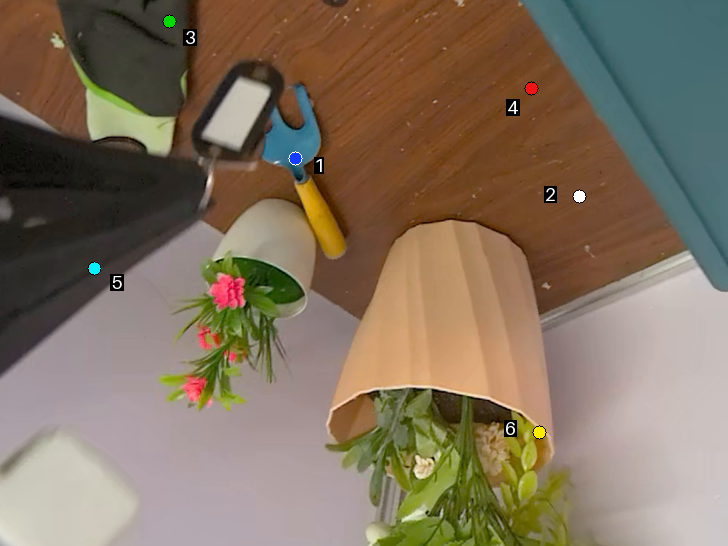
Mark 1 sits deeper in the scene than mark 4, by 10 centimeters.
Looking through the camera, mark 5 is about 20 centimeters away.
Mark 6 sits 55 centimeters from the camera.
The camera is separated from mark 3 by 48 centimeters.
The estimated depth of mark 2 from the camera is 54 centimeters.
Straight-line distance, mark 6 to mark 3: 45 centimeters.
